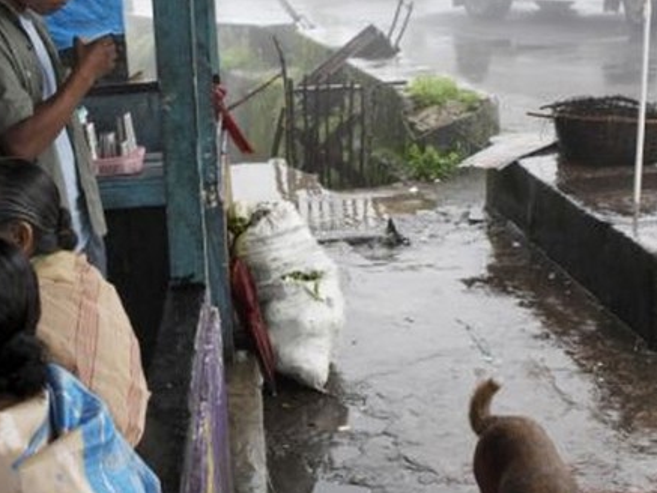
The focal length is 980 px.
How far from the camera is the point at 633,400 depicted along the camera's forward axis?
17.9 ft

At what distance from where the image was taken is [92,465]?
172cm

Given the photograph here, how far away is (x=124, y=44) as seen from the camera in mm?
6607

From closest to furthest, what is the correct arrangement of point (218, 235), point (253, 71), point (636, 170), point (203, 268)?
1. point (203, 268)
2. point (218, 235)
3. point (636, 170)
4. point (253, 71)

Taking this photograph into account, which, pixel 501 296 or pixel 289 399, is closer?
pixel 289 399

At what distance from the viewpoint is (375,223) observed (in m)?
9.04

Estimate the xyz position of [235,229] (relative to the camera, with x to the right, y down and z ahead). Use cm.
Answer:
(-53, -10, 560)

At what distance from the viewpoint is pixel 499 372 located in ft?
19.3

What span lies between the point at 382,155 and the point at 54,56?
31.7 ft

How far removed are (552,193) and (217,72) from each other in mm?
2711

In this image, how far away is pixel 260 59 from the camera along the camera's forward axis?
24.3 metres

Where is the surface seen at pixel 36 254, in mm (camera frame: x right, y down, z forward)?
(-730, 21, 2448)

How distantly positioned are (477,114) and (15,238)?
33.9 feet

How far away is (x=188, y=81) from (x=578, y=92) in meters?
14.0

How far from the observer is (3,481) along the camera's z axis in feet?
4.46

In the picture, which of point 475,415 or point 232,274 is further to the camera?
point 232,274

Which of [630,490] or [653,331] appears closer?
[630,490]

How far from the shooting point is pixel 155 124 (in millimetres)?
5449

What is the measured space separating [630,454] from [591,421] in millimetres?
374

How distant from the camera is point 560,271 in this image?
24.6 ft

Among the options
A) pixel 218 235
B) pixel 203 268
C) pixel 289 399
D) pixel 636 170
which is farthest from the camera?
pixel 636 170

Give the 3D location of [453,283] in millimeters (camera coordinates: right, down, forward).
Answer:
(946, 281, 7486)

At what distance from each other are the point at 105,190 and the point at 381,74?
11.1m
